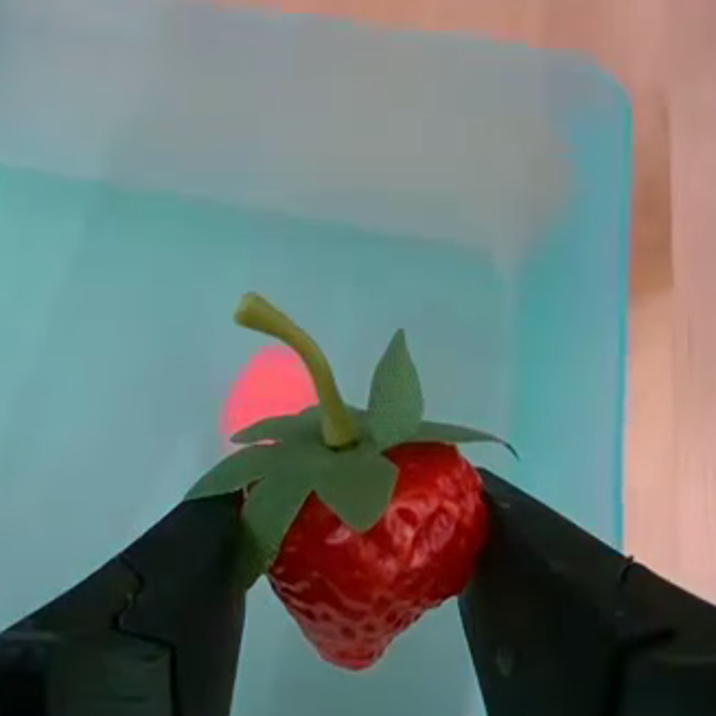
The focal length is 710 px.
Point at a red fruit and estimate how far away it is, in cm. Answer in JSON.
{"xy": [358, 581], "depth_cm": 8.3}
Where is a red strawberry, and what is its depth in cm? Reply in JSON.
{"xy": [362, 502], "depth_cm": 8.4}
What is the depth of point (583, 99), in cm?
25.6
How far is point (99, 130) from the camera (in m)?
0.247
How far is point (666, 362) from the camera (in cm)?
21.0
